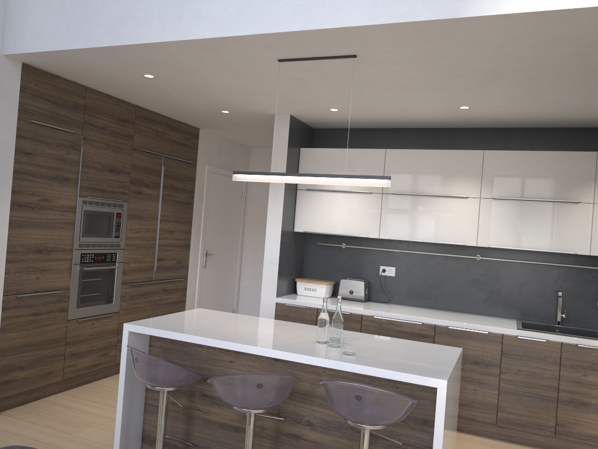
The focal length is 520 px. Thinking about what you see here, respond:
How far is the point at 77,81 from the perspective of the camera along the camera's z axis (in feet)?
13.4

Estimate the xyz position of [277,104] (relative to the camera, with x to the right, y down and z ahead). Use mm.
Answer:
(-177, -999, 4312)

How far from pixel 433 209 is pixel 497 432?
5.96ft

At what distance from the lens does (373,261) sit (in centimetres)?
492

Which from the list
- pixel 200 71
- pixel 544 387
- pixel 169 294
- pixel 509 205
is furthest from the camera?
pixel 169 294

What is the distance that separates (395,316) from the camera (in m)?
4.23

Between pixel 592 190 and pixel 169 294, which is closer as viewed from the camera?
pixel 592 190

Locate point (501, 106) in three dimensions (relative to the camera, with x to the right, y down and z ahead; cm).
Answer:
(150, -87, 383)

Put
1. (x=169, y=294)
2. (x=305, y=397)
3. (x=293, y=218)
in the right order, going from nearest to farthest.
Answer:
(x=305, y=397) < (x=293, y=218) < (x=169, y=294)

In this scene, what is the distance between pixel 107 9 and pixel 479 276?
3566 millimetres

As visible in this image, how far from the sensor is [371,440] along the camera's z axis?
2653 mm

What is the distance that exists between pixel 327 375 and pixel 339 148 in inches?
111

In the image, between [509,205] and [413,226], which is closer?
[509,205]

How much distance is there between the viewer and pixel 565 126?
4.31 metres

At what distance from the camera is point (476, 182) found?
14.1 ft

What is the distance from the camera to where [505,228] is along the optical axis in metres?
4.20

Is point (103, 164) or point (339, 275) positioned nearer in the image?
point (103, 164)

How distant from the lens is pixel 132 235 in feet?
15.8

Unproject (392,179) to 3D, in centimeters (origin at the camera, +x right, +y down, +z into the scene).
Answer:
(83, -40, 456)

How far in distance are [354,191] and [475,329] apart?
156 centimetres

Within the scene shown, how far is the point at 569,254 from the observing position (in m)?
4.30

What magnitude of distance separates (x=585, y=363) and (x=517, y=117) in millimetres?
1918

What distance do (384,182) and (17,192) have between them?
2606 millimetres
